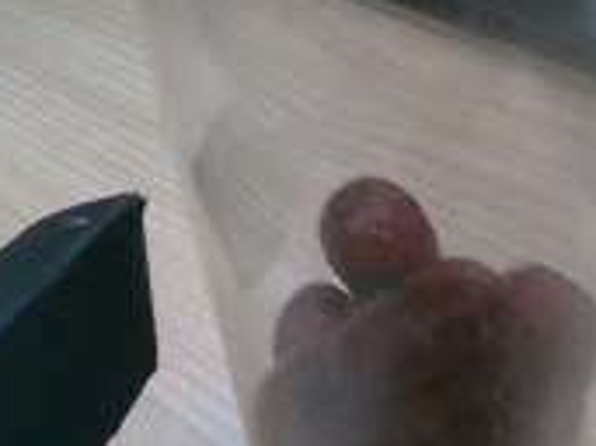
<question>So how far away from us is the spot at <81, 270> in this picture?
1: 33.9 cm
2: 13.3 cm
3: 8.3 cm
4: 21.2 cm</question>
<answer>3</answer>
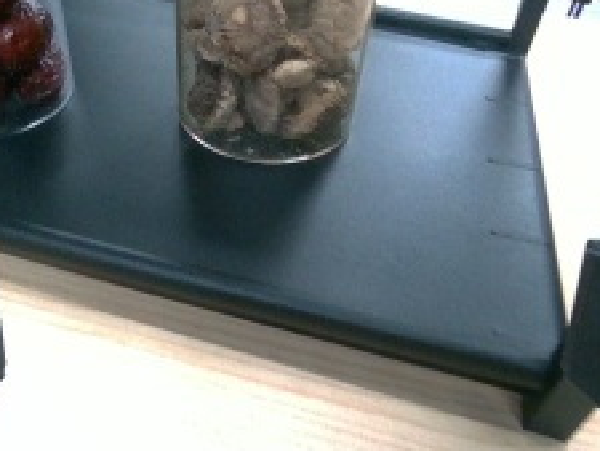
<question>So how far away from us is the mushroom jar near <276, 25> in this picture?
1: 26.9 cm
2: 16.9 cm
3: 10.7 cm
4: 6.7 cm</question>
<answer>2</answer>
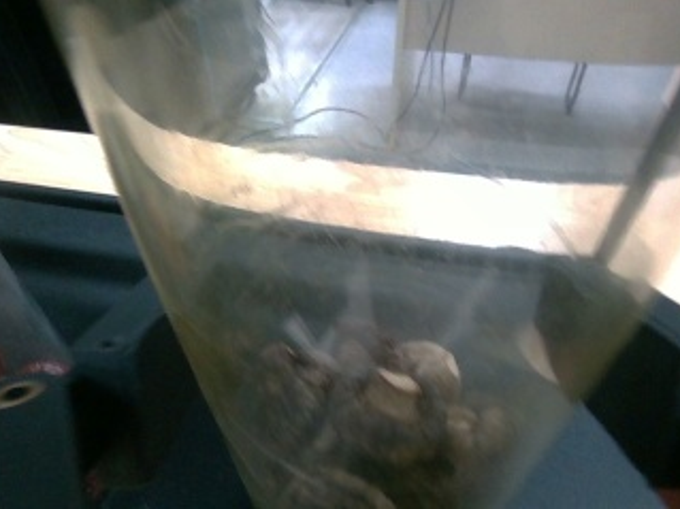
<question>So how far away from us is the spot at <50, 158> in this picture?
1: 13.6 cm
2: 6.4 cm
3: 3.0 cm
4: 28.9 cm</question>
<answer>4</answer>
